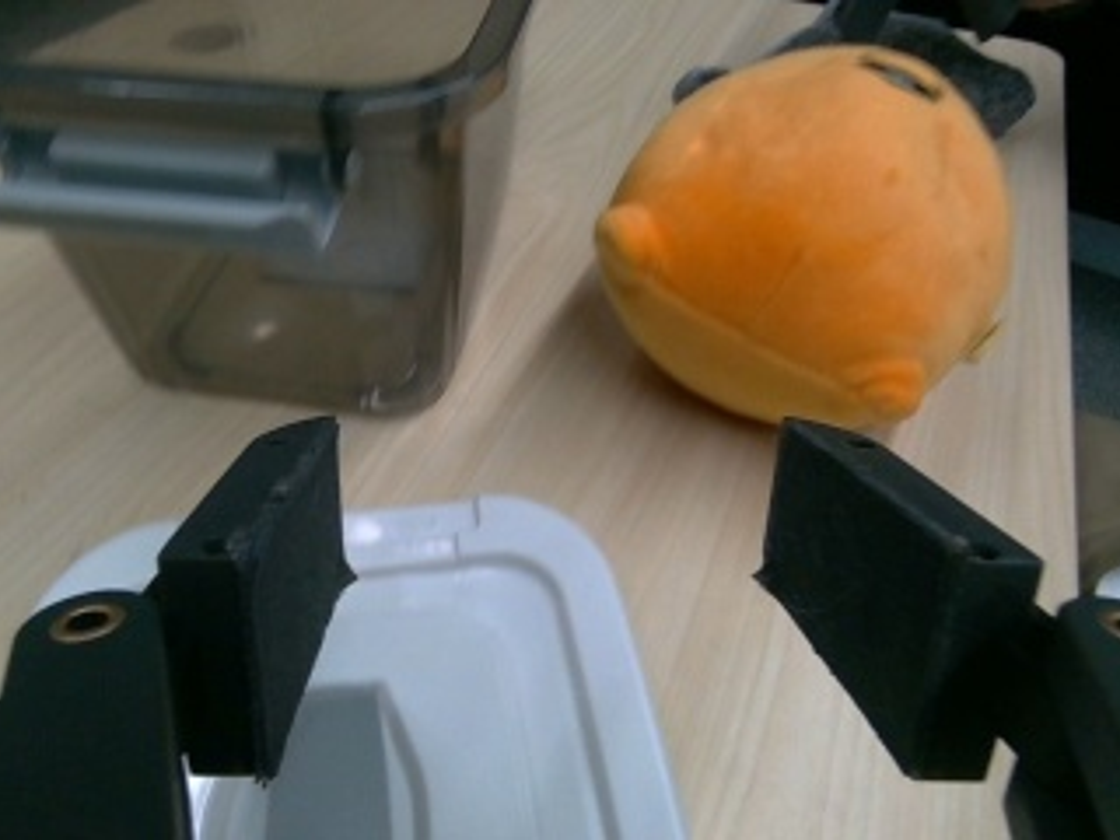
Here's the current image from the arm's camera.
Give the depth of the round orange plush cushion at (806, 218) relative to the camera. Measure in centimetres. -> 21.3
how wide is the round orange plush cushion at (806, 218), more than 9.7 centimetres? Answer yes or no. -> yes
